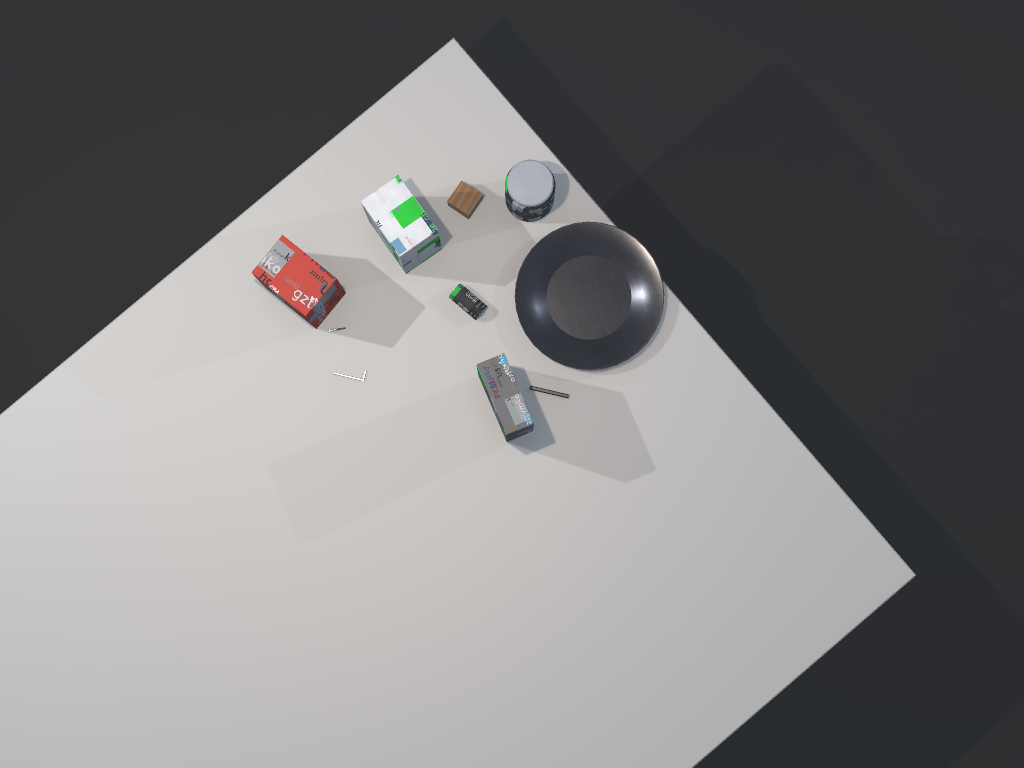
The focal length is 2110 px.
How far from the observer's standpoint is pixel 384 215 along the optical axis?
2819mm

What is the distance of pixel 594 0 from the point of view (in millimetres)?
3797

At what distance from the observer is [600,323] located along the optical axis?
297.6 centimetres

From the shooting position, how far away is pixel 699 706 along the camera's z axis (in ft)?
9.63

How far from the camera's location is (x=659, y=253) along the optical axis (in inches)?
148.00

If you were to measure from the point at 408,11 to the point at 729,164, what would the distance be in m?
0.64

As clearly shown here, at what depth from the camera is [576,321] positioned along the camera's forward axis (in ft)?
9.76

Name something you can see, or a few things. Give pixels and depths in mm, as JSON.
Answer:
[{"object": "jar", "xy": [529, 190], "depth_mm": 2866}, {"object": "plate", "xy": [589, 295], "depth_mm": 2979}]

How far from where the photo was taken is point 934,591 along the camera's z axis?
3.71m

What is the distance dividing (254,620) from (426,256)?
561mm

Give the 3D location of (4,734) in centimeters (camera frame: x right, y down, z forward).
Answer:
(-70.4, 48.6, 293.3)

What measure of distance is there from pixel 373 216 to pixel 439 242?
0.13 m

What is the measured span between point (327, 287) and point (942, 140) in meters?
1.42

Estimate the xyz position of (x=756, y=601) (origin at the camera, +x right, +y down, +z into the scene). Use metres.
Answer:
(0.341, 0.303, 2.947)

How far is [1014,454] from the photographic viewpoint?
3729 mm

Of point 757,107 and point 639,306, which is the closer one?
point 639,306

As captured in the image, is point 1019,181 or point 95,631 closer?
point 95,631
